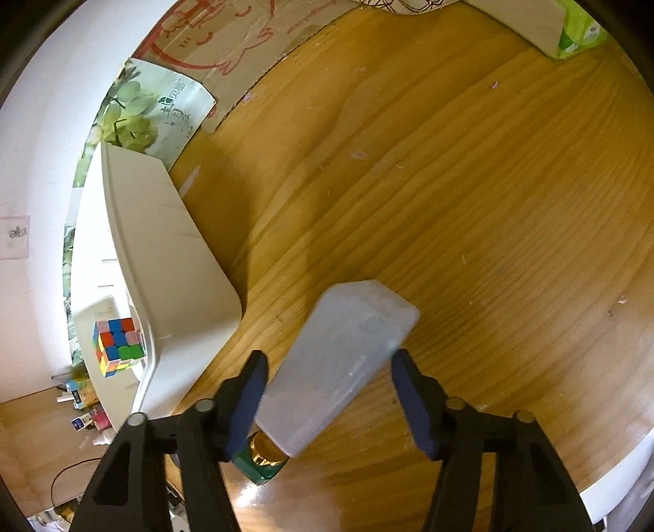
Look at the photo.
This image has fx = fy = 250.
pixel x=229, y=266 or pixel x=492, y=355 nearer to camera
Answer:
Pixel x=492, y=355.
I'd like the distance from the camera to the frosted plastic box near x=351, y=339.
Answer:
9.9 centimetres.
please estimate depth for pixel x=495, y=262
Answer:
11.2 centimetres.
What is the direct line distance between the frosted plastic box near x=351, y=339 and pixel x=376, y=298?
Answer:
2.0 centimetres.
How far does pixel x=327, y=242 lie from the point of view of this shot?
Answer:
14.9 centimetres.
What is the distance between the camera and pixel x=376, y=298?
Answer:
10.5 centimetres.
